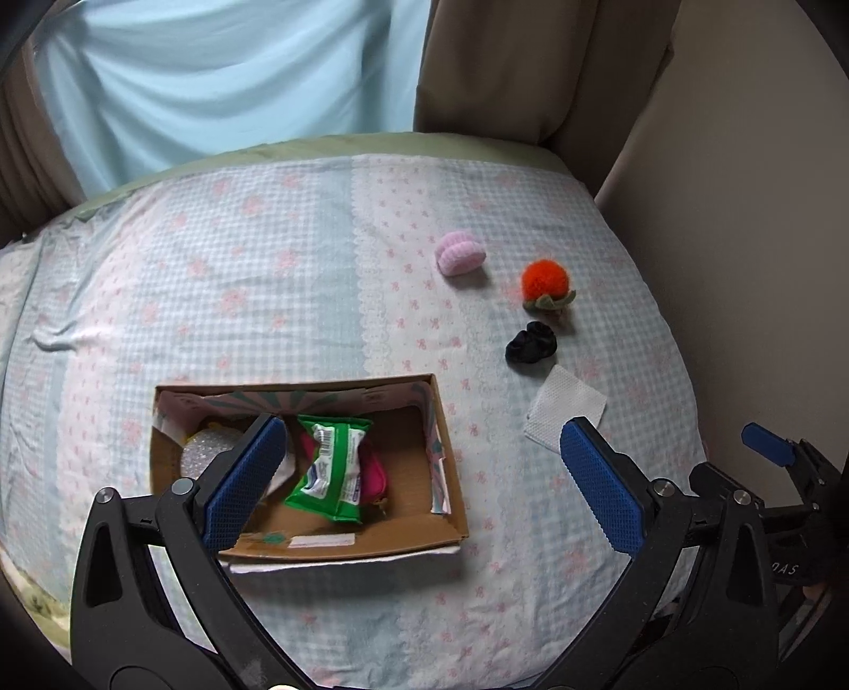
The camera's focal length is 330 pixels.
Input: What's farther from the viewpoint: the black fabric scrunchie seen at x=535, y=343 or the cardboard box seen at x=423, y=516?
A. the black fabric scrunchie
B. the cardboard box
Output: A
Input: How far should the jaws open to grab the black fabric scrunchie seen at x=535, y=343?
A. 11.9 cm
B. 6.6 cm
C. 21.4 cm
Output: B
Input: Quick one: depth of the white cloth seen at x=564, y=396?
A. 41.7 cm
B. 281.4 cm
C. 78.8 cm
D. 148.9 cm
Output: A
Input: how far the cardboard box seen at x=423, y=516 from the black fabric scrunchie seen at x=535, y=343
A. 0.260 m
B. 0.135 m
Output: A
